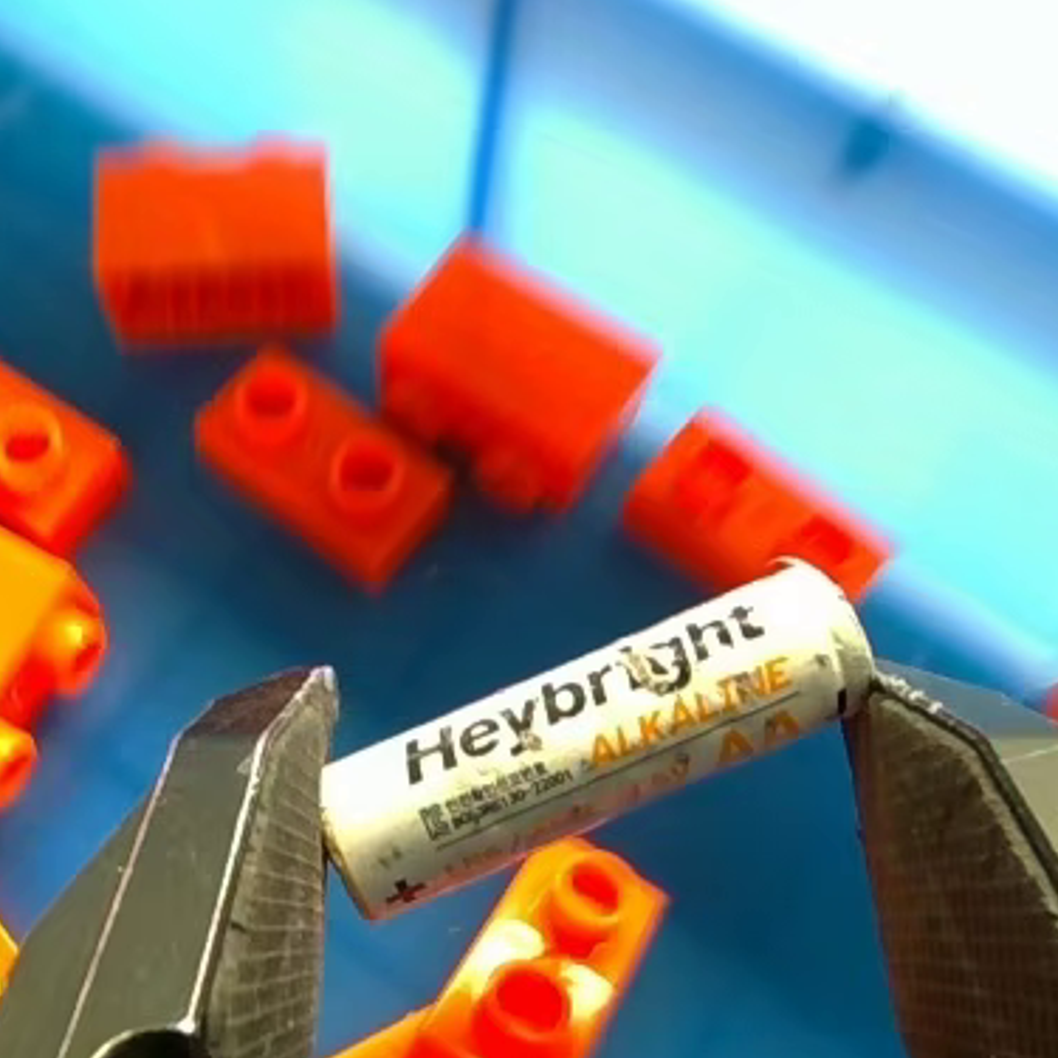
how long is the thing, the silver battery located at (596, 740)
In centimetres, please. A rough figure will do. Estimated 5 centimetres.
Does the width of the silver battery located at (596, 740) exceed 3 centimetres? No
